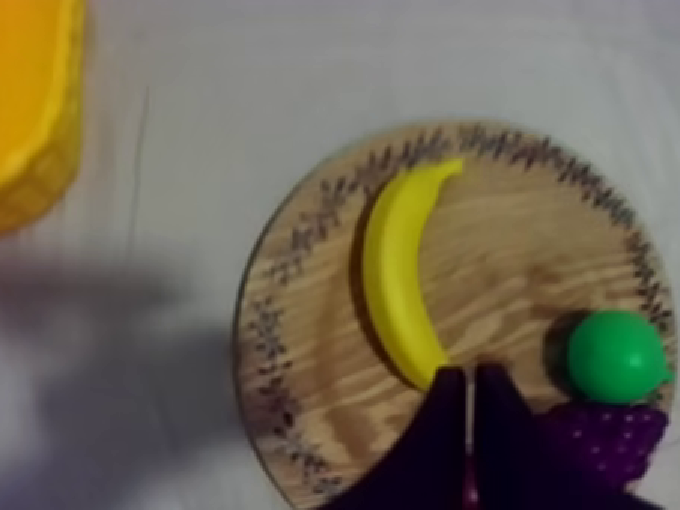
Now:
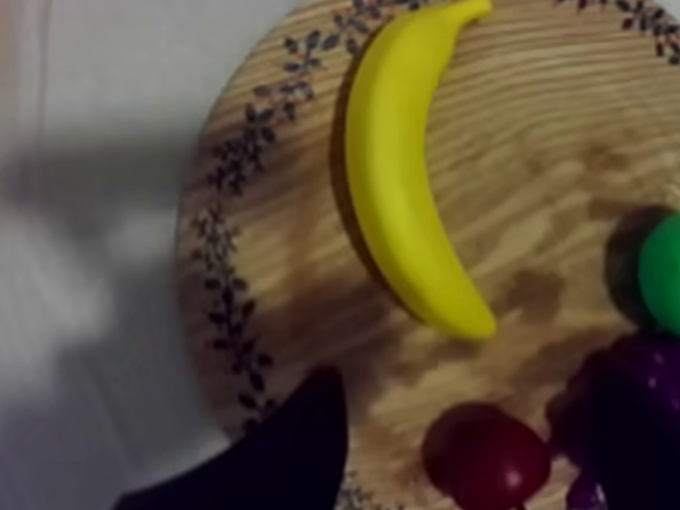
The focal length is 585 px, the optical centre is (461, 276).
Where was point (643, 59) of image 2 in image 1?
[572, 202]
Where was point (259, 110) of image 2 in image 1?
[302, 230]
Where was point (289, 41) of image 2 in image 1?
[324, 181]
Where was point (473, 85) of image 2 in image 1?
[449, 220]
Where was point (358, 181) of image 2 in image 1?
[371, 281]
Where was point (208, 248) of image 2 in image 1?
[260, 322]
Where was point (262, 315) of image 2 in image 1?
[295, 372]
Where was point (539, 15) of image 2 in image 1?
[498, 172]
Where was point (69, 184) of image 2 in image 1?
[156, 265]
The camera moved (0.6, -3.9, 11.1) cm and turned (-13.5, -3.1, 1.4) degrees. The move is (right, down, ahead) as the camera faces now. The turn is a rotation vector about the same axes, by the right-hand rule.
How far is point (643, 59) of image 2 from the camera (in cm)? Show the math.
In image 1: (572, 202)
Lens distortion: too large to triangulate
Depth by eye ≈ 29.3 cm
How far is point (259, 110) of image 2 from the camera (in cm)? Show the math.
In image 1: (302, 230)
Lens distortion: too large to triangulate
Depth by eye ≈ 23.7 cm
